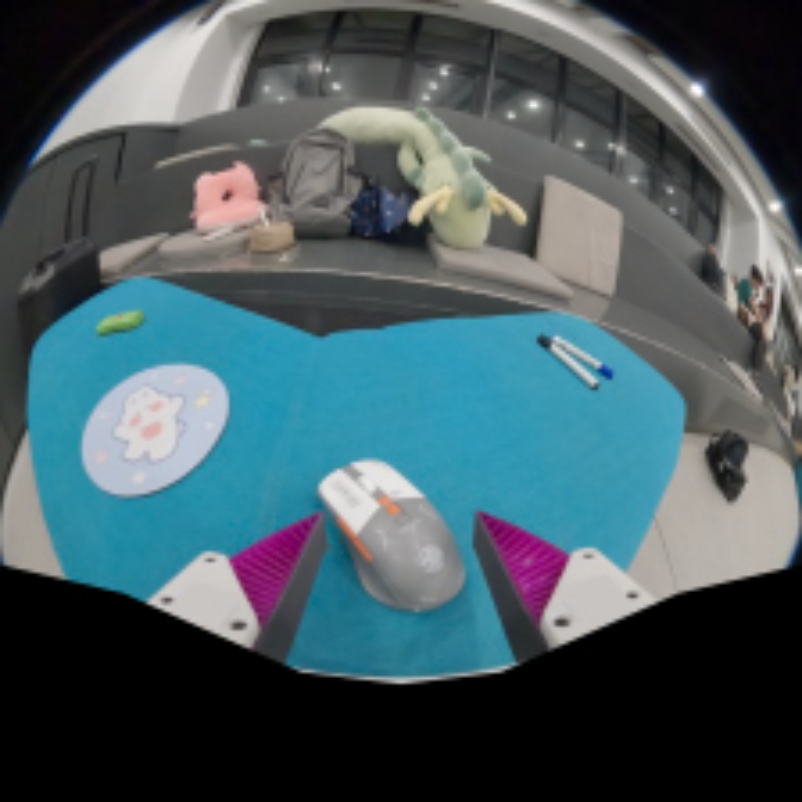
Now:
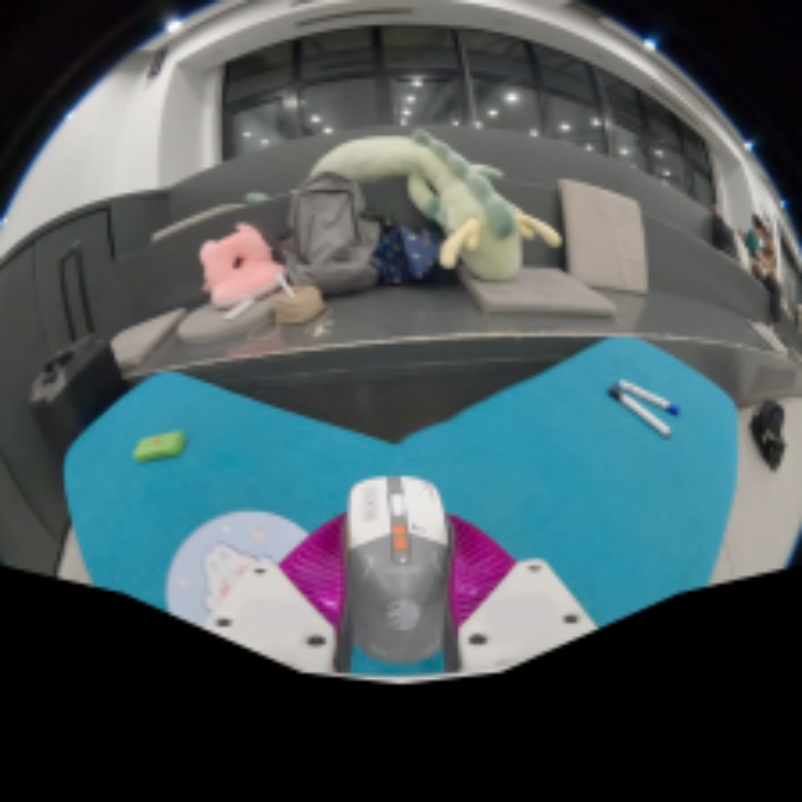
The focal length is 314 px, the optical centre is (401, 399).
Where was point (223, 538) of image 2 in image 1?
[149, 382]
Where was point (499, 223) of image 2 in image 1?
[470, 195]
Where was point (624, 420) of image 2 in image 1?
[550, 364]
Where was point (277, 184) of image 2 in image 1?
[280, 134]
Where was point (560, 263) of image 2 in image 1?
[529, 249]
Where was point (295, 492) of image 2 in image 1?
[221, 354]
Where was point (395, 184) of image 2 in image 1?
[387, 150]
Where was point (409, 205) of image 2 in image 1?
[396, 171]
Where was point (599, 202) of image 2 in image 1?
[581, 203]
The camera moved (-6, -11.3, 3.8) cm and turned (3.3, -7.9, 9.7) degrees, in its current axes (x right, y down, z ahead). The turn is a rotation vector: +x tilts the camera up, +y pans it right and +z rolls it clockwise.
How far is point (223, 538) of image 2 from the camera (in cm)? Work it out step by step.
Same point in image 1: (149, 382)
Lens distortion: too large to triangulate
Depth ≈ 29.1 cm
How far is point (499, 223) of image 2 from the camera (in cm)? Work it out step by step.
Same point in image 1: (470, 195)
Lens distortion: too large to triangulate
Depth ≈ 74.1 cm
